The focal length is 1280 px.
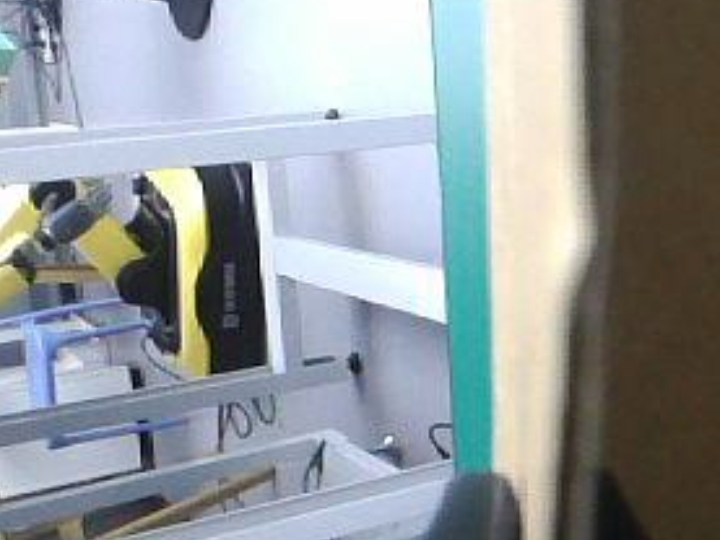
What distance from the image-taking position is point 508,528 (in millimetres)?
103

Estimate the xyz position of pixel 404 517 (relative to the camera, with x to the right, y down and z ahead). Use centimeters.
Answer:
(6.2, 34.3, 179.4)

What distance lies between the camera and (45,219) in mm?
3220

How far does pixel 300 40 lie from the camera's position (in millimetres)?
2772

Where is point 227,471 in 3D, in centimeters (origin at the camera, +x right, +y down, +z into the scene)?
(-28.5, 44.2, 290.2)

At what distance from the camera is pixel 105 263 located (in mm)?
3303

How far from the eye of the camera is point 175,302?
10.701 feet

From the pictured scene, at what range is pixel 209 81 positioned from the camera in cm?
342.6

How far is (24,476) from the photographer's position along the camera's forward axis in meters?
3.334

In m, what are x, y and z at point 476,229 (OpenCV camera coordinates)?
(0.049, -0.017, 0.533)

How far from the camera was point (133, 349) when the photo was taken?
12.289 feet

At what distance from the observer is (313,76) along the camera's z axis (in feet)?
8.937
